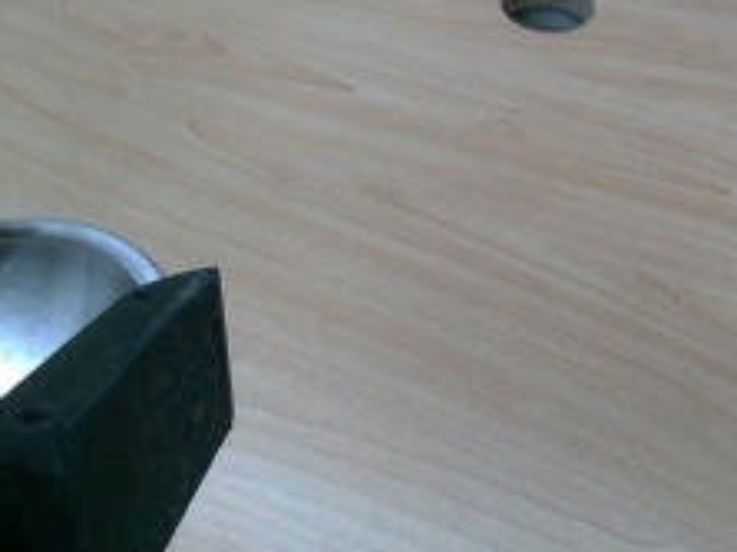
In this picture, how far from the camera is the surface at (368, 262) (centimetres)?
28.0 centimetres or so.
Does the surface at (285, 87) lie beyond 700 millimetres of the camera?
no
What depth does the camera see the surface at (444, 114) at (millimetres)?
Depth: 326 millimetres.
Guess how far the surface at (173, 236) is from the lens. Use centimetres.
29.7 centimetres.
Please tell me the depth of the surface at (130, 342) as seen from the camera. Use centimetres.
Depth: 8.0 centimetres.
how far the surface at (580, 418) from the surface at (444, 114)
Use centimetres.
The distance is about 15.7 centimetres.
